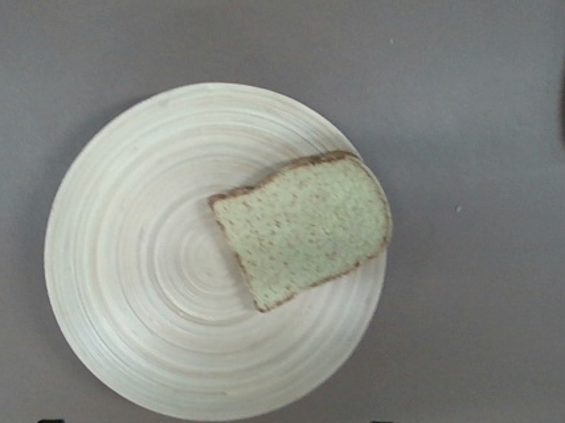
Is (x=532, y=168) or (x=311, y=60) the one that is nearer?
(x=311, y=60)

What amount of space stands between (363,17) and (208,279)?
28.2cm

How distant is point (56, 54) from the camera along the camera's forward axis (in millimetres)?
429

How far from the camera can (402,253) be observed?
0.535m

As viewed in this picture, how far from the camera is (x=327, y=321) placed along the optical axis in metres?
0.488

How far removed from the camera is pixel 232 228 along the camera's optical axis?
1.495 ft

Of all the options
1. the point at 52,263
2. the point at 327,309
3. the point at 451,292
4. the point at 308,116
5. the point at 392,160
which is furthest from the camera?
the point at 451,292

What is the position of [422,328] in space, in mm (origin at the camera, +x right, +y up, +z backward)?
(150, -126, -550)

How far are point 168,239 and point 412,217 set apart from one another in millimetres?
246

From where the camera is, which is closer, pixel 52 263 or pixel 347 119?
pixel 52 263

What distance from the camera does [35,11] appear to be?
0.421 meters

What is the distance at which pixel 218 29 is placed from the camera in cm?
46.3

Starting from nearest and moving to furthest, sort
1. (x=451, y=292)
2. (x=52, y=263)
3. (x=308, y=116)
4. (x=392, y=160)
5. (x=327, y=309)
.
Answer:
1. (x=52, y=263)
2. (x=308, y=116)
3. (x=327, y=309)
4. (x=392, y=160)
5. (x=451, y=292)

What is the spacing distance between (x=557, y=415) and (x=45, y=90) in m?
0.657

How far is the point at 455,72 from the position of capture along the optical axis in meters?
0.526

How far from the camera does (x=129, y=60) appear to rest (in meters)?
0.446

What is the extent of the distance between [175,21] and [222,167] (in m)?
0.131

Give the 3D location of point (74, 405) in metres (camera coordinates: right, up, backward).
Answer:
(-0.199, -0.185, -0.463)

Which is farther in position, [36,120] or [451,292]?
[451,292]

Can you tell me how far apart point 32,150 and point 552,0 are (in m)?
0.518

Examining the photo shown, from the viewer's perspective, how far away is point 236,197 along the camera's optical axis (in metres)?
0.451

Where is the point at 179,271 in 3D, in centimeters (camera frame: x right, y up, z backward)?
(-9.5, -5.6, -46.6)

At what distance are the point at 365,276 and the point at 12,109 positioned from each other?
1.129 feet
